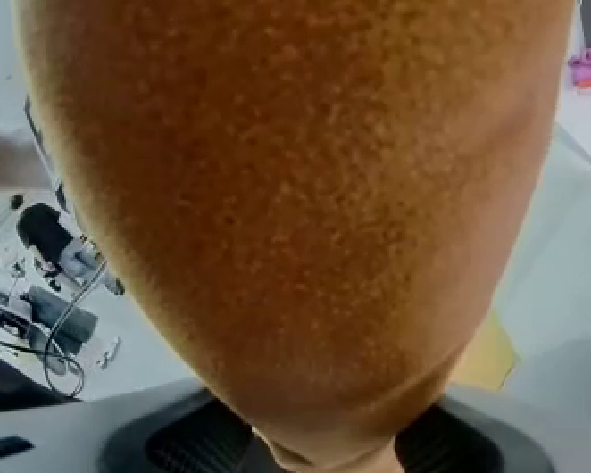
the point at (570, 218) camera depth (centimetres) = 32.5
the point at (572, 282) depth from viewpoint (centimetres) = 31.7
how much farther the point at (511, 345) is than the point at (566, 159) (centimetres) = 11.2
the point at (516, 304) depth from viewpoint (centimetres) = 45.1
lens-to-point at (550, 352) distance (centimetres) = 33.5
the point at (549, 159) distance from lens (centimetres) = 36.4
